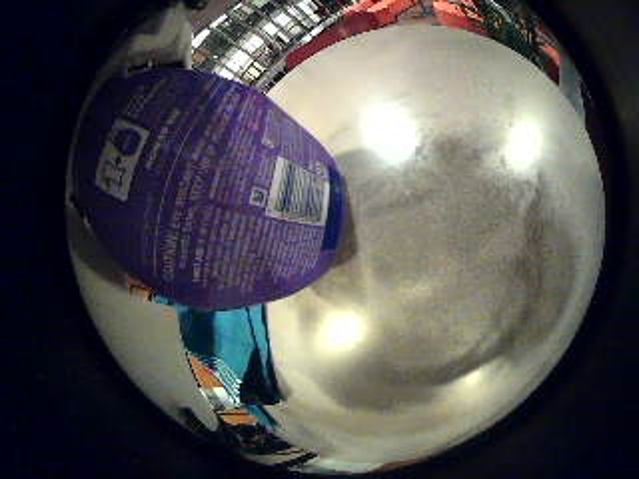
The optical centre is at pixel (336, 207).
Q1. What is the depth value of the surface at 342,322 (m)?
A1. 0.079 m

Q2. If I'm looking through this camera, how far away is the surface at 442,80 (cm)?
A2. 8.3 cm

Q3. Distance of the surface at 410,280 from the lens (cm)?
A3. 6.8 cm

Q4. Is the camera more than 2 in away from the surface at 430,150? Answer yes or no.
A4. Yes

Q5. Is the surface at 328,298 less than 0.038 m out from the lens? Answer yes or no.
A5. No

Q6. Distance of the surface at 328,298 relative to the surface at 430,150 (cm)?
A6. 11.6 cm

